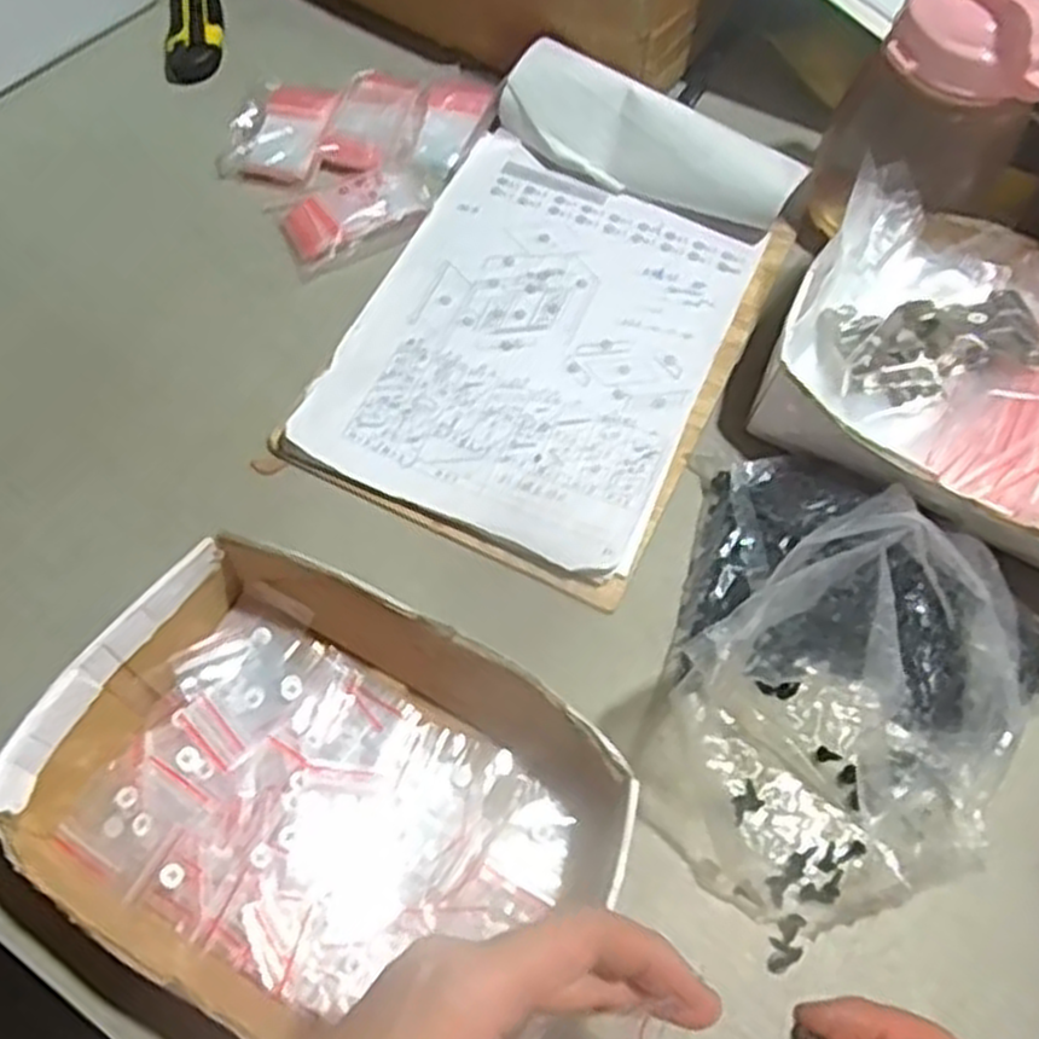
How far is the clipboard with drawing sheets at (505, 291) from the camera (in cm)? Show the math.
Edges: (658, 92), (437, 533)
Actual size ≈ 30.3 cm
Size in the image = √((658 − 437)² + (533 − 92)²) = 493 px
Focal length ≈ 960 px
Distance from the camera = focal length × actual size / size in the image = 960 × 30.3 / 493 = 59.0 cm
